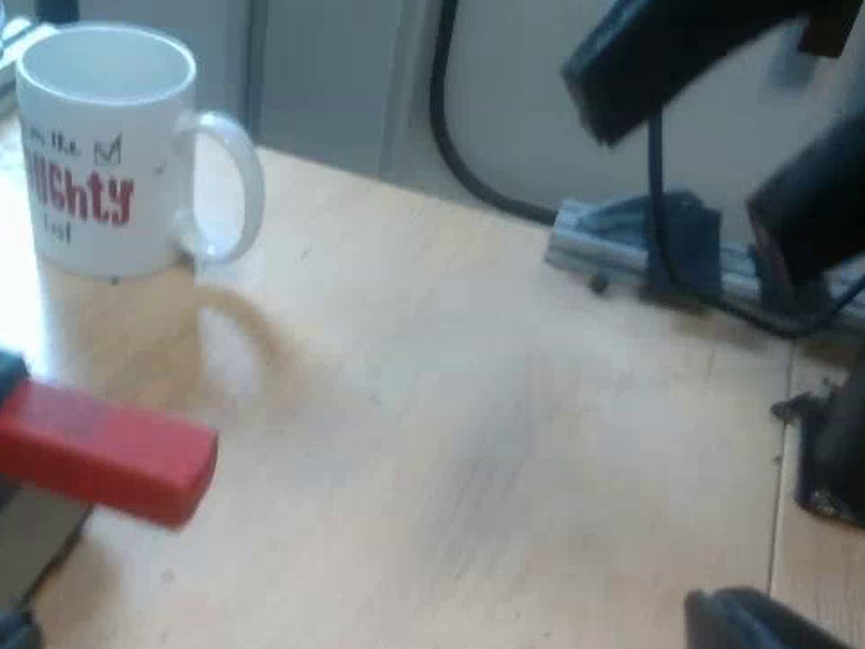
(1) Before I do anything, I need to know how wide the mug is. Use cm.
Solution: 10.3
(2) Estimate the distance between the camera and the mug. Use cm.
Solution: 48.7
